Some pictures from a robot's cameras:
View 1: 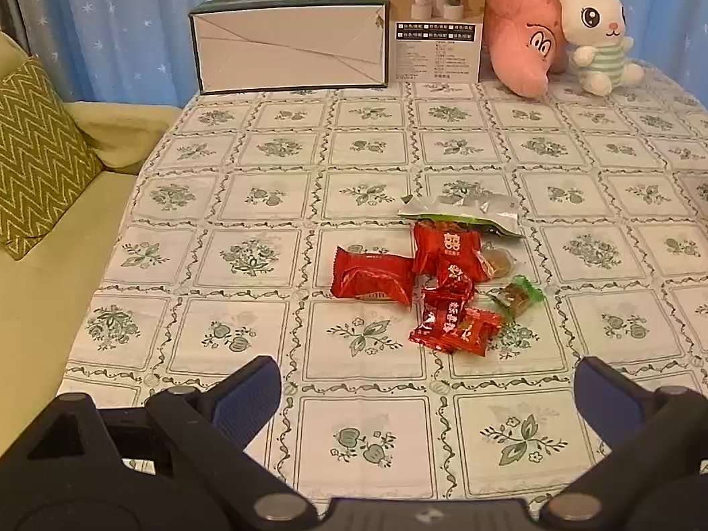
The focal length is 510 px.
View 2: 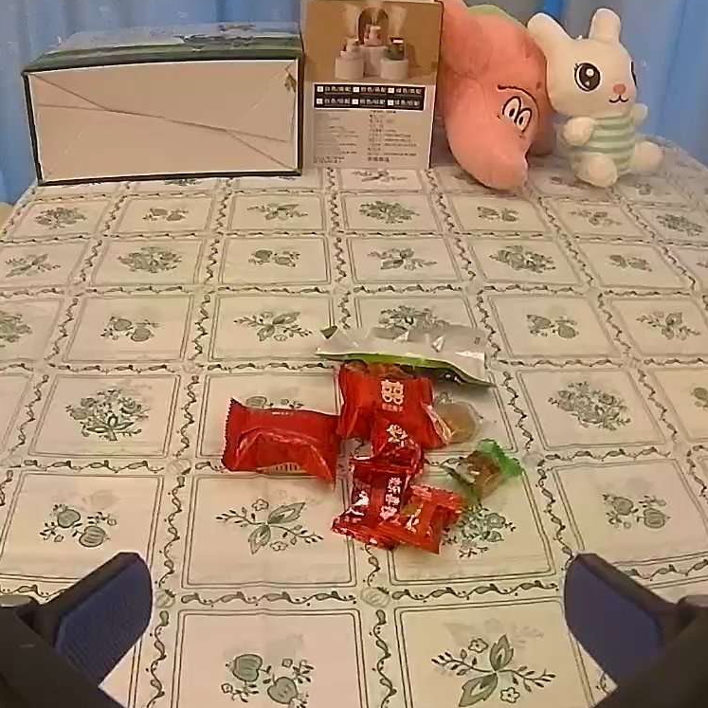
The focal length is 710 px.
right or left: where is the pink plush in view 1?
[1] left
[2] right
2
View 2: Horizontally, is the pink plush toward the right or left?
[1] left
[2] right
2
